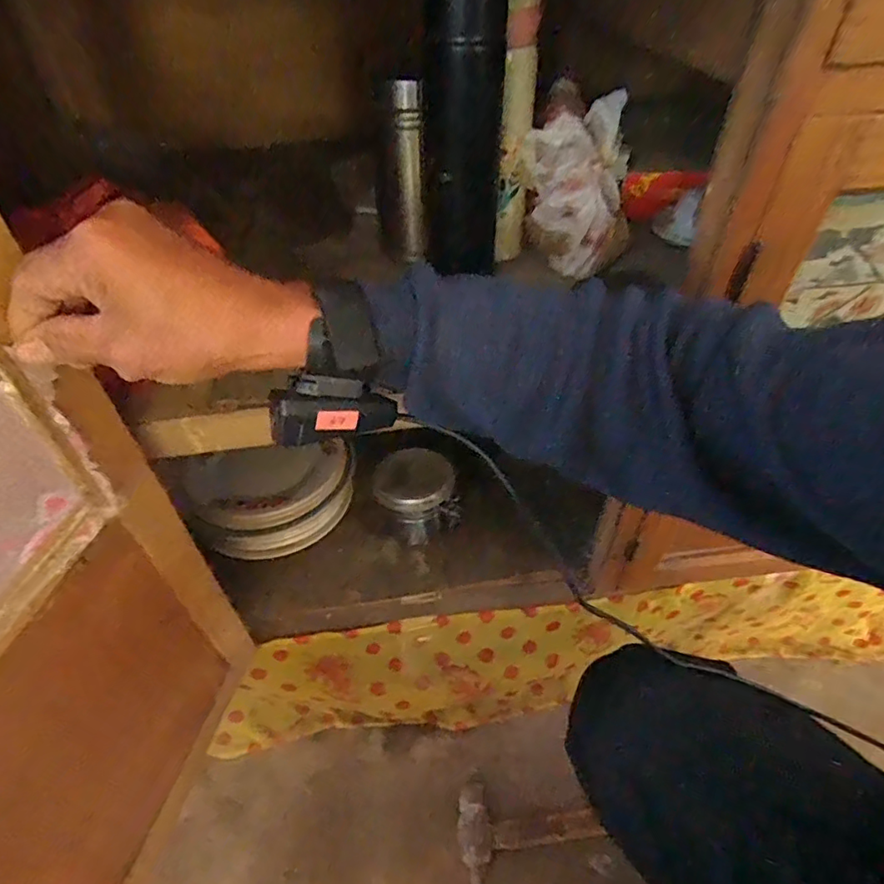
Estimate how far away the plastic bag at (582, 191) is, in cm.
50.6
